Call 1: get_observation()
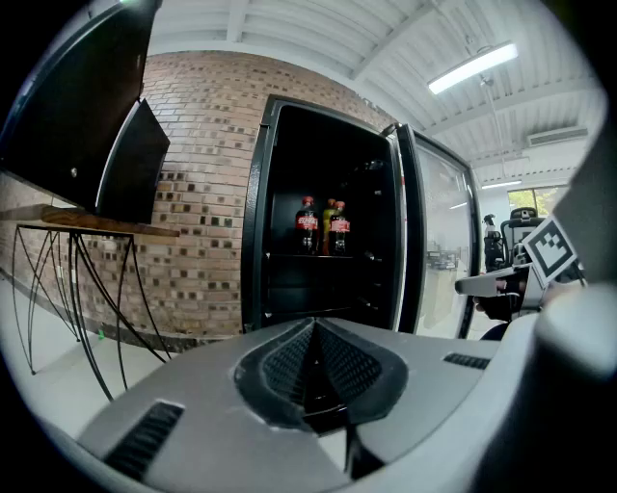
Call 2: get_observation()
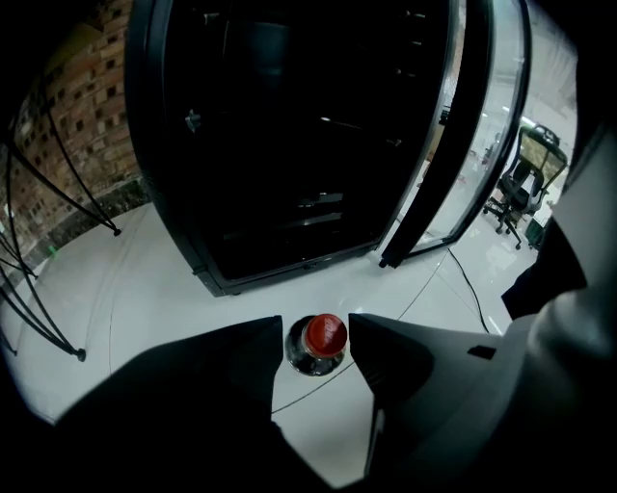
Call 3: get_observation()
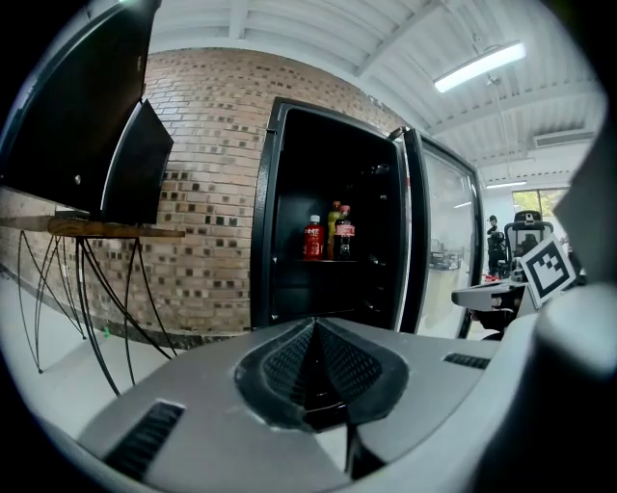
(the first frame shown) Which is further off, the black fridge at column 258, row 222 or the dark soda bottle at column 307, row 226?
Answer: dark soda bottle
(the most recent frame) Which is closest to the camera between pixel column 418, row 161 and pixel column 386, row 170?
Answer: pixel column 418, row 161
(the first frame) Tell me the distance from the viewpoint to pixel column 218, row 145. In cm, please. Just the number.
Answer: 68.6
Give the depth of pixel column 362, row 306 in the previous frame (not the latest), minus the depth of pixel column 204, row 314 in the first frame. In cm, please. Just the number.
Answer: -43.2
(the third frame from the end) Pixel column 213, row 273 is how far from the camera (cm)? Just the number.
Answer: 71.5
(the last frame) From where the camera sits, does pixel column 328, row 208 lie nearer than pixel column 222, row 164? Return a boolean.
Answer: True
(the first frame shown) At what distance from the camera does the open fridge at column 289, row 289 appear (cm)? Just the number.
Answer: 57.2
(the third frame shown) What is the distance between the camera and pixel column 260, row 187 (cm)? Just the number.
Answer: 24.3
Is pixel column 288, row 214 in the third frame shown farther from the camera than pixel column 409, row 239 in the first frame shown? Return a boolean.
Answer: True
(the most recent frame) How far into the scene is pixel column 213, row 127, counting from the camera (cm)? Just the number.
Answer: 65.3
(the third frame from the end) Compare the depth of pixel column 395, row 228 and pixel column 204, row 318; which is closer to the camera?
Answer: pixel column 395, row 228
